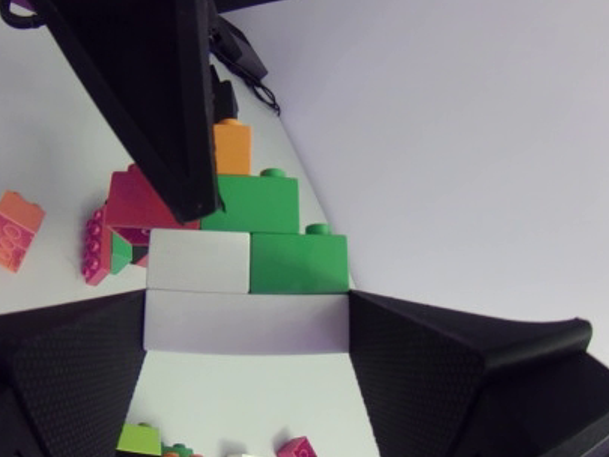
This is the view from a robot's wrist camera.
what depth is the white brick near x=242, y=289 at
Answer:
10.9 centimeters
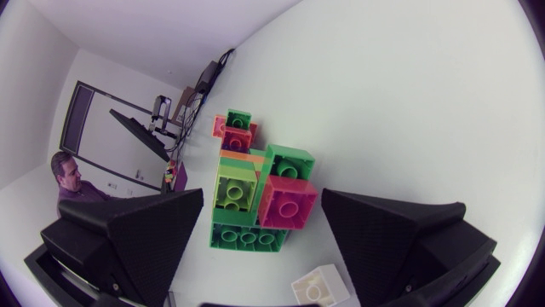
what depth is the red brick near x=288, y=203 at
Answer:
12.0 centimeters
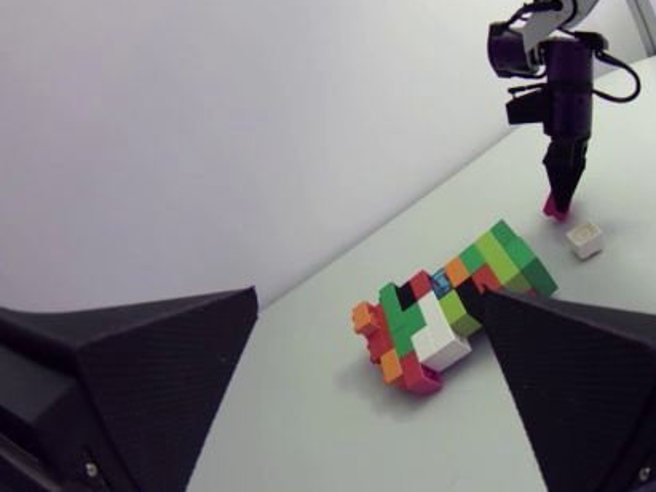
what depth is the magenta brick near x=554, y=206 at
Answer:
37.8 centimeters
